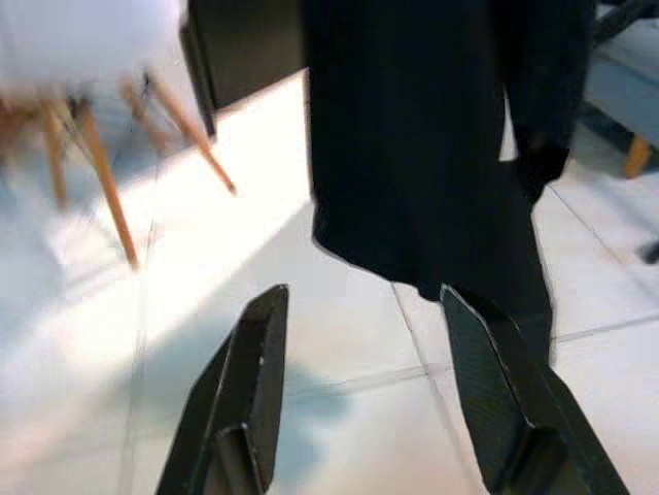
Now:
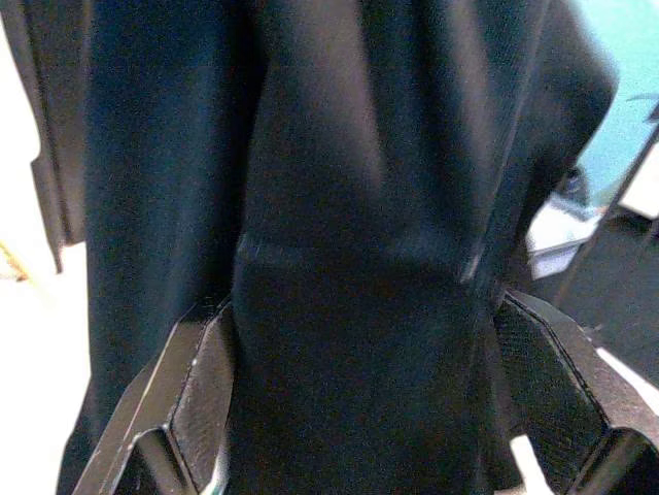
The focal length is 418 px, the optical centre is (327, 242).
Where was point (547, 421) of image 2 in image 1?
on the gripper
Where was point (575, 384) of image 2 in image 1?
on the gripper
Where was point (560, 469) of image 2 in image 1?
on the gripper
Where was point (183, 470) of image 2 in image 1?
on the gripper
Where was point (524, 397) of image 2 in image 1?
on the gripper
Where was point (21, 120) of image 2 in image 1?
out of view
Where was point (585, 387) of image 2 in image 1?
on the gripper
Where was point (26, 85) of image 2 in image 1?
out of view
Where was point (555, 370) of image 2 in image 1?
on the gripper
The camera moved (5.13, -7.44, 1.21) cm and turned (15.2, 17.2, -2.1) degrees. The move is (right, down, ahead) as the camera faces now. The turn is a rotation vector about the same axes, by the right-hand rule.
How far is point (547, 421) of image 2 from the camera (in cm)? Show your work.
Match in image 1: it moves with the camera, so can't triangulate
Depth by eye: about 8.1 cm
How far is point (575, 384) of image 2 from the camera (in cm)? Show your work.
Match in image 1: it moves with the camera, so can't triangulate
Depth by eye: about 7.3 cm
